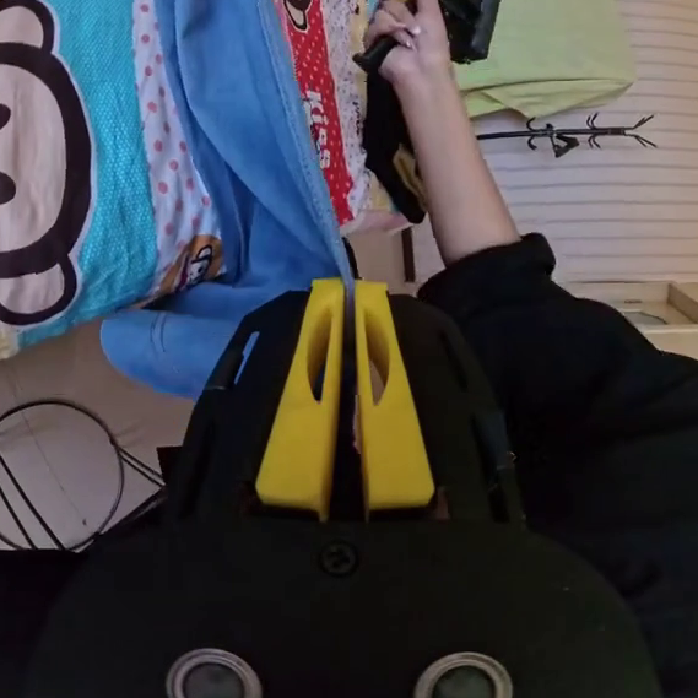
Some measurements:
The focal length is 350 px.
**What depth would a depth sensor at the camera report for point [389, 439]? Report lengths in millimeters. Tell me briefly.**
75 mm or so.

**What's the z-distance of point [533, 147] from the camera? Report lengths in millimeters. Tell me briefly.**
Looks like 1625 mm.

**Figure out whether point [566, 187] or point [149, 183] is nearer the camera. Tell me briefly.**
Point [149, 183].

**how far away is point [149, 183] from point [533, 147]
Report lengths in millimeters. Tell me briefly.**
Somewhere around 2156 mm.

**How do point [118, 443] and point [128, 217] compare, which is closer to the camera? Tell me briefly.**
Point [128, 217] is closer.

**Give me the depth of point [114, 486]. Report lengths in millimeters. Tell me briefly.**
Depth: 717 mm.

